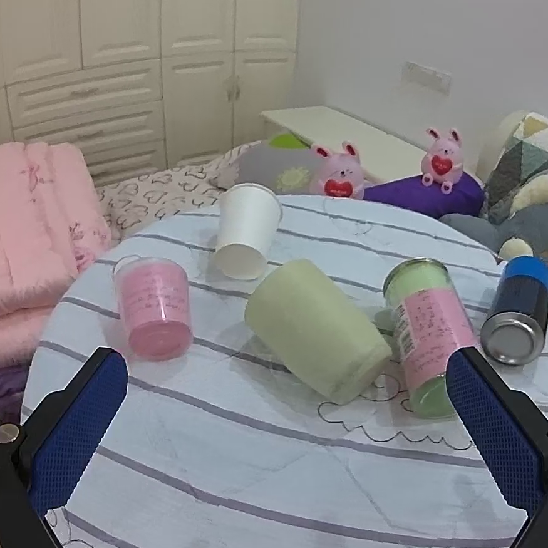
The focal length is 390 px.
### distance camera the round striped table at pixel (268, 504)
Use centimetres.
21cm

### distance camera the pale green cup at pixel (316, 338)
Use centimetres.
27cm

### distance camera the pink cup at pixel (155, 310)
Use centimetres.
29cm

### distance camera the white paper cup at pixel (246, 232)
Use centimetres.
38cm

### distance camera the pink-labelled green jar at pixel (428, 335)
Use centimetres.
27cm

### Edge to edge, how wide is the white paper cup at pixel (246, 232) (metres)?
0.06m

